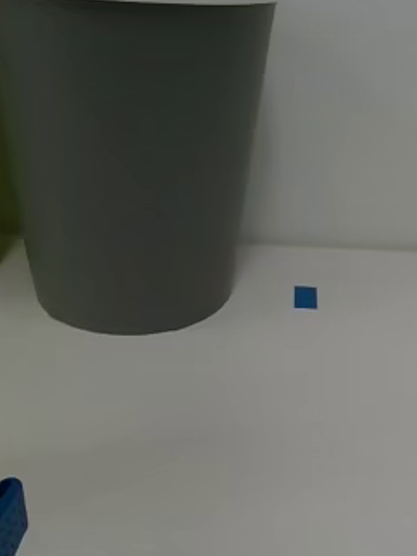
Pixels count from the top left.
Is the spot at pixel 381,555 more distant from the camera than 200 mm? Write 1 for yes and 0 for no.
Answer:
1
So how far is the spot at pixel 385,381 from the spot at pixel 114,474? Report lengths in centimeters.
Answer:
19.1 cm
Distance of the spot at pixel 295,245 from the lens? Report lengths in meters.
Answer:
0.649 m
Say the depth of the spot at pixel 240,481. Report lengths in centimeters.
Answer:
36.3 cm
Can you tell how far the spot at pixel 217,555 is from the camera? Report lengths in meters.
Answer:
0.319 m
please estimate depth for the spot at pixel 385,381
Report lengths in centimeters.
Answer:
44.9 cm
